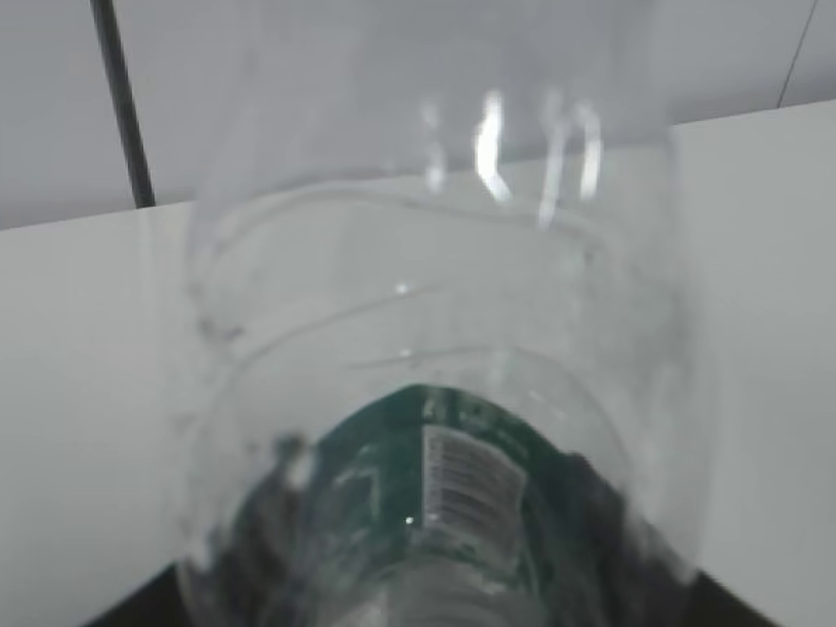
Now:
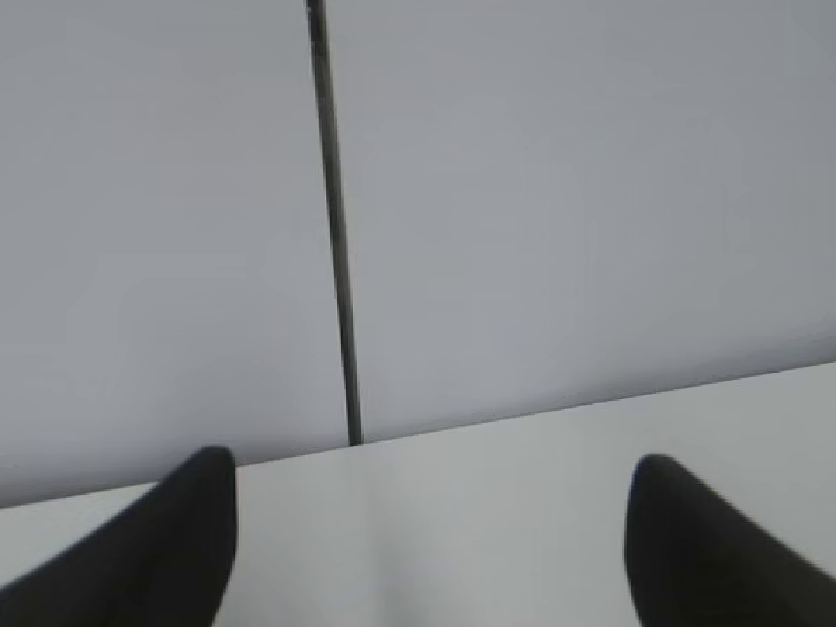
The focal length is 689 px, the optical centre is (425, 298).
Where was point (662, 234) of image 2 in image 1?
out of view
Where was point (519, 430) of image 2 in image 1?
[378, 185]
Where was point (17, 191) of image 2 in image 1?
out of view
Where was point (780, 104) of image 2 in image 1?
out of view
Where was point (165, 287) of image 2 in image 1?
out of view
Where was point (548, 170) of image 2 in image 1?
out of view
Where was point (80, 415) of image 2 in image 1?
out of view
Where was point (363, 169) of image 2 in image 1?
out of view
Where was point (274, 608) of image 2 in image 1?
[5, 371]
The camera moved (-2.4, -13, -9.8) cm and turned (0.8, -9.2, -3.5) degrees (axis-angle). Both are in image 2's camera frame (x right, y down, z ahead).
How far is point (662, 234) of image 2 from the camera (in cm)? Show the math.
Match in image 1: out of view, so can't triangulate
Depth ≈ 39.0 cm
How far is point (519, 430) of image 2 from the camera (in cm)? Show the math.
Match in image 1: (378, 185)
Lens distortion: small
Without the rotation = (378, 185) rotated by (-0.8, 9.2, 3.5) degrees = (496, 195)
Shift in y = 195 - 430 = -235 px
Pixels from centre = 195 - 298 = -103 px
Depth = (focal length · move down - pixels from centre · move ahead) / shift = (689 · (-13) - (-103) · (-9.8)) / (-235) = (-8957 - 1009.4) / (-235) = -9966.4 / (-235) = 42.4 cm
